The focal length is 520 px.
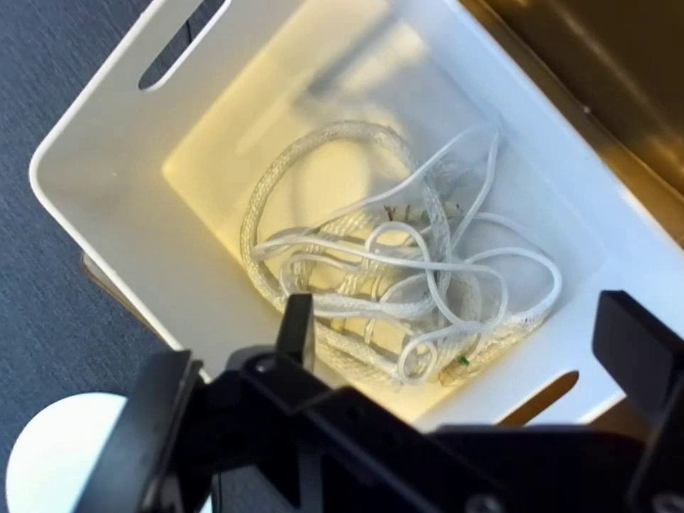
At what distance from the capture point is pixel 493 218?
0.46 meters

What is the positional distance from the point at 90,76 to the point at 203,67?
101.0 centimetres

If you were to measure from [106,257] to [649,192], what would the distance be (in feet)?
1.45

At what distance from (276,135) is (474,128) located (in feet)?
0.60

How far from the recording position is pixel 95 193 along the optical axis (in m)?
0.42

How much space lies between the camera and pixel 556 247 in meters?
0.46

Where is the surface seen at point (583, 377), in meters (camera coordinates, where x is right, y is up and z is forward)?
(0.164, -0.082, 0.348)

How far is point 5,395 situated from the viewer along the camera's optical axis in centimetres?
142.8

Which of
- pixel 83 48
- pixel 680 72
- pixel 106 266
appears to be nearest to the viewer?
pixel 106 266

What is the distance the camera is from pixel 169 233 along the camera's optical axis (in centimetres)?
46.4

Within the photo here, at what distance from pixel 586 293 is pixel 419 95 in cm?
22.8

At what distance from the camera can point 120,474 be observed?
0.08 metres

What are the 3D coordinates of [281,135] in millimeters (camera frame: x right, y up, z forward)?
(-57, 115, 496)

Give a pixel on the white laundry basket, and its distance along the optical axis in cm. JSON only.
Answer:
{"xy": [115, 171], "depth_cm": 45.1}

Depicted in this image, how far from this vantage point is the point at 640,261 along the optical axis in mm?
382

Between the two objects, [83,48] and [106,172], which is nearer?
[106,172]

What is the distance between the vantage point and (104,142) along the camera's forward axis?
0.42 m

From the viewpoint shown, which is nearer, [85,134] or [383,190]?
[85,134]
